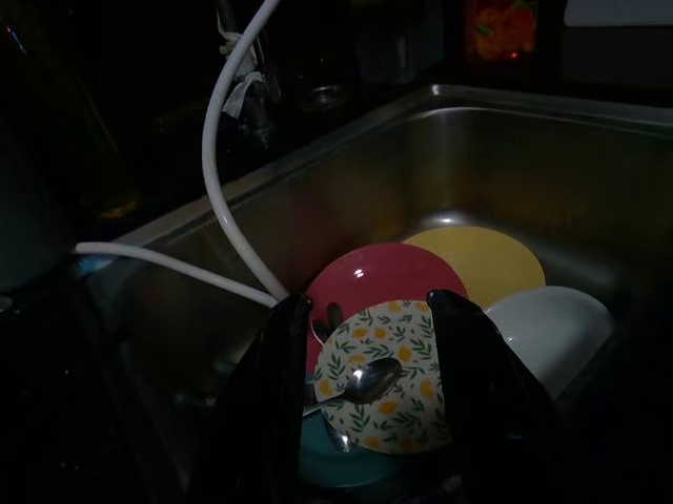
Looking through the camera, pixel 21,164 is about 35 cm away.
Pixel 188,328 has a depth from the camera of 45 cm.
The image puts pixel 159,300 at a depth of 41 cm.
